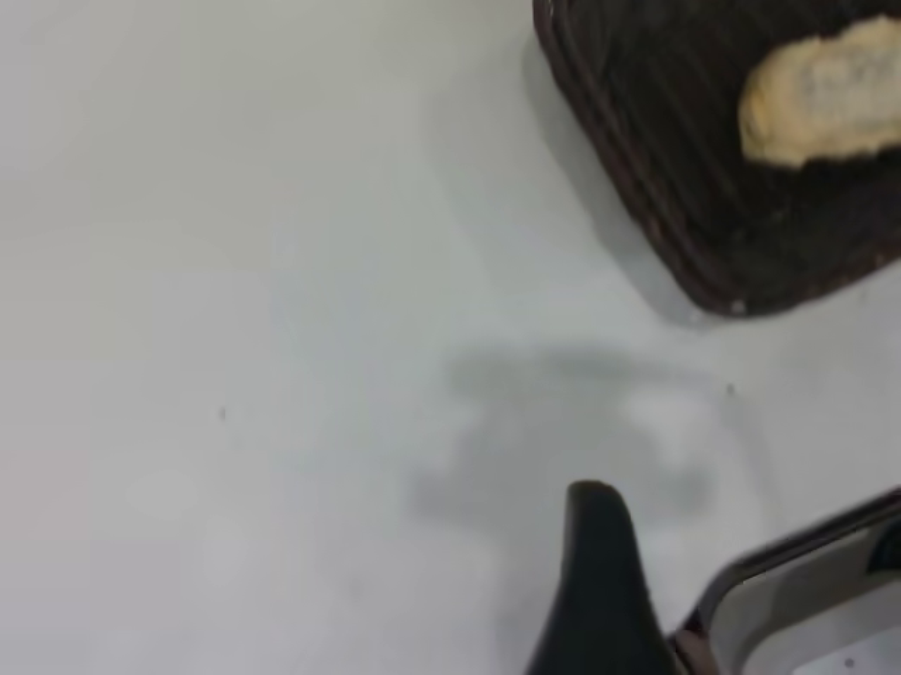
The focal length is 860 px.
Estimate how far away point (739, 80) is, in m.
0.488
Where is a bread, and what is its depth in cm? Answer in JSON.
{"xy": [824, 92], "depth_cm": 43.0}
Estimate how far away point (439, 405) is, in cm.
51.3
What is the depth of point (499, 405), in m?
0.508
